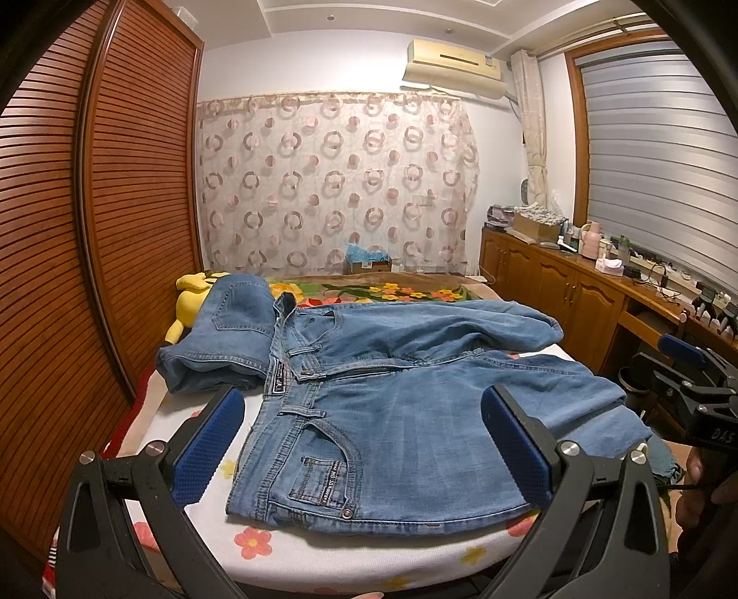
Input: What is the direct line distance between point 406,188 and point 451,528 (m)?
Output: Taking depth into account, point 406,188 and point 451,528 are 2.16m apart.
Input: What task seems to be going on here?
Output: Folding clothes on a bed
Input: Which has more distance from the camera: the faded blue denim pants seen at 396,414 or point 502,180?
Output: Out of point 502,180 and the faded blue denim pants seen at 396,414, the one further from the camera is point 502,180.
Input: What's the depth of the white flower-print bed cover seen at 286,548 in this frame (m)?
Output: In camera coordinates, the white flower-print bed cover seen at 286,548 has a depth of 0.16m.
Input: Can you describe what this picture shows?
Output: A bedroom seen from a gripper, with blue jeans spread on a bed with a floral cover, slatted wooden closet doors on the left, and a long wooden cabinet on the right.
